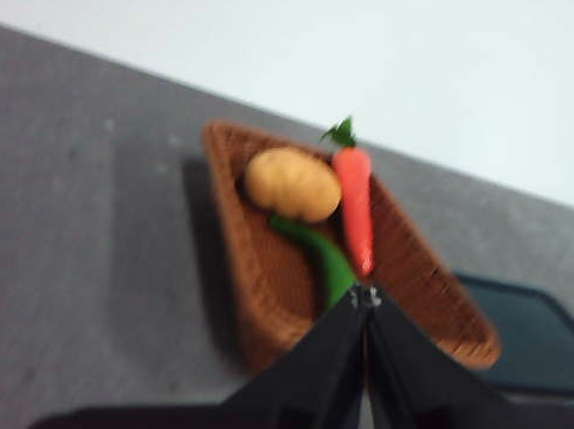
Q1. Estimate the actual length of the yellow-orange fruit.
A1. That's around 93 mm.

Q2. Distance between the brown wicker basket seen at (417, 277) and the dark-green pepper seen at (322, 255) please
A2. They're about 83 mm apart.

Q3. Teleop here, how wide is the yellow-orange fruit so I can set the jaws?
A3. Somewhere near 66 mm.

